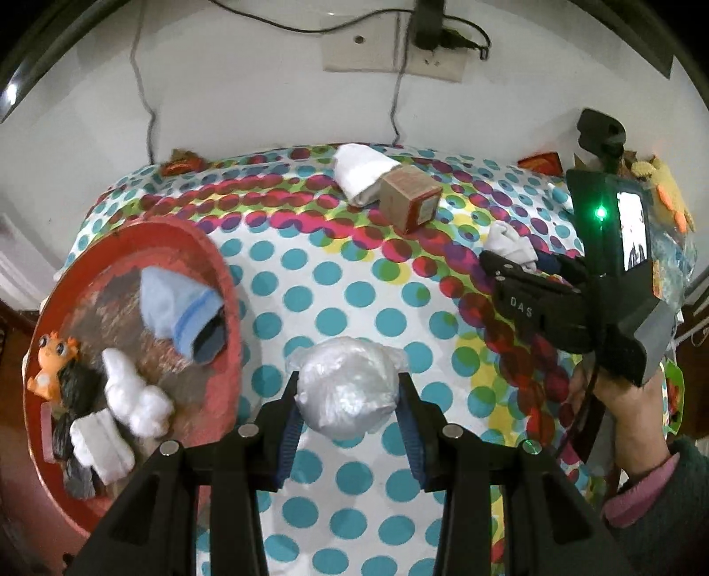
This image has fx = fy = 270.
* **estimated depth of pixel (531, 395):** 7 inches
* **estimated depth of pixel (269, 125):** 12 inches
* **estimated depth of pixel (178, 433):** 6 inches
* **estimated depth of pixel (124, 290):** 9 inches
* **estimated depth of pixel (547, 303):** 5 inches
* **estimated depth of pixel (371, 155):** 9 inches
